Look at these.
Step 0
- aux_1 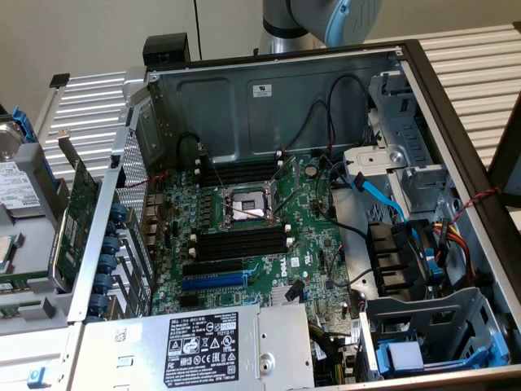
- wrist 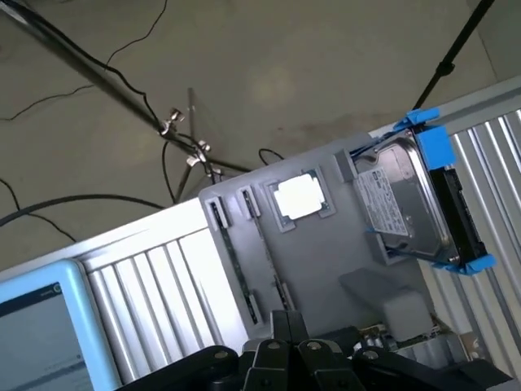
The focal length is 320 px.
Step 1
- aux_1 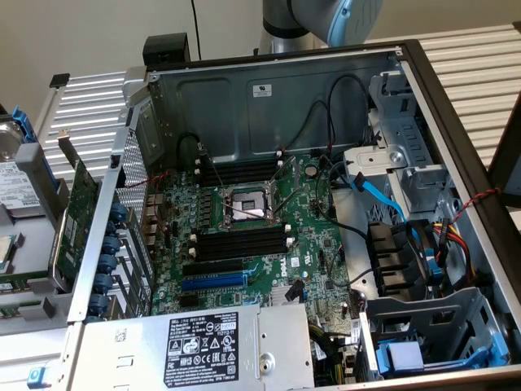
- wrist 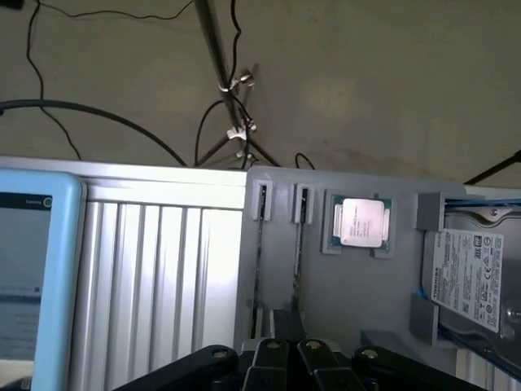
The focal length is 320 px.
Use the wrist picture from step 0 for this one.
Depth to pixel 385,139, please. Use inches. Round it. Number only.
10
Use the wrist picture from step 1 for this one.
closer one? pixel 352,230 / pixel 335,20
pixel 352,230
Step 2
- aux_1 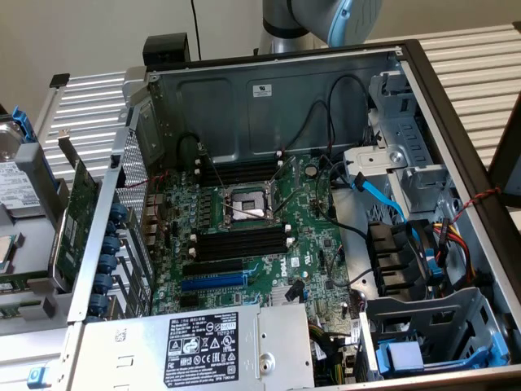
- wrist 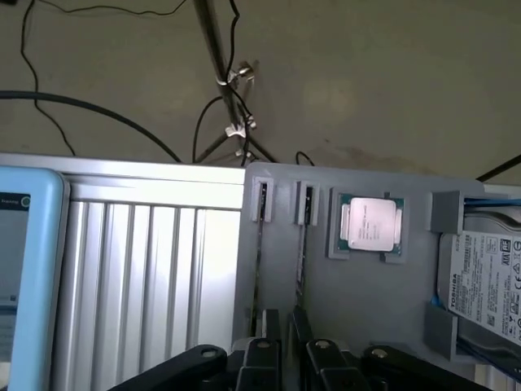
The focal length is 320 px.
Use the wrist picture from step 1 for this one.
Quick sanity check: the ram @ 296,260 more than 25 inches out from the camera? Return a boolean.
false
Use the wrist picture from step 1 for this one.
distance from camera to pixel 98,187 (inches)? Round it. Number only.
12
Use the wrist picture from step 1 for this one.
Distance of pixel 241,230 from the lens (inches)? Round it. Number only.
12
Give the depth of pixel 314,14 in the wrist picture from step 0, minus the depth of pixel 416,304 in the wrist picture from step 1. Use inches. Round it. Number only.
39
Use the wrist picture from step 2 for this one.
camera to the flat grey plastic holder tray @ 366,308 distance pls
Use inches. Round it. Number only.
11
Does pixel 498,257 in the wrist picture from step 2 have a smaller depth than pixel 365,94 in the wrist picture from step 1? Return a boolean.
true
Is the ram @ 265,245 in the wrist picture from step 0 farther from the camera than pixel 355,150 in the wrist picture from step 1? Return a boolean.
false
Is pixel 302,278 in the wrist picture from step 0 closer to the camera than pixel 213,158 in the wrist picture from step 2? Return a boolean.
true
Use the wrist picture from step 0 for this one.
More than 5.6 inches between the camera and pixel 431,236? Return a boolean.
true
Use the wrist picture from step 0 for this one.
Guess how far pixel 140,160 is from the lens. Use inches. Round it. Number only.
48
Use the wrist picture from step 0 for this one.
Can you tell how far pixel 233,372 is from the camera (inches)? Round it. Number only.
4
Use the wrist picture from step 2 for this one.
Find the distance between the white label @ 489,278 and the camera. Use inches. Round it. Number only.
8
